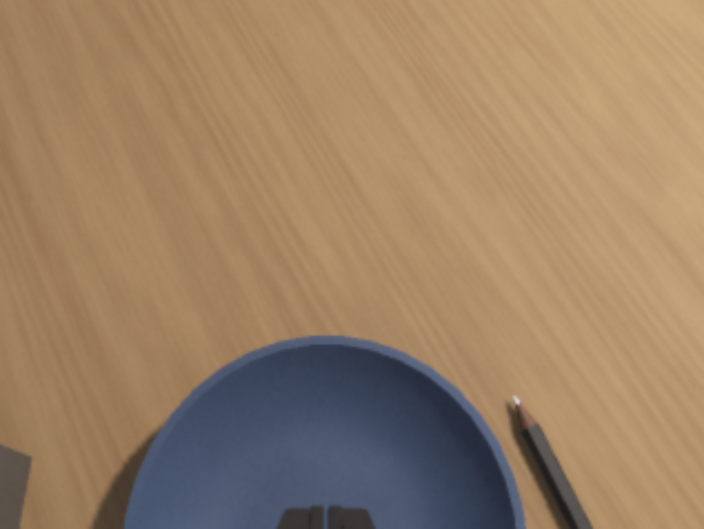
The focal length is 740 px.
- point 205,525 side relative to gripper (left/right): Left.
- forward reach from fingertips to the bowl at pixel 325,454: 115 mm.
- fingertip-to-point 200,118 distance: 210 mm.
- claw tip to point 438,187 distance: 185 mm.
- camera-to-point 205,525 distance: 232 mm.
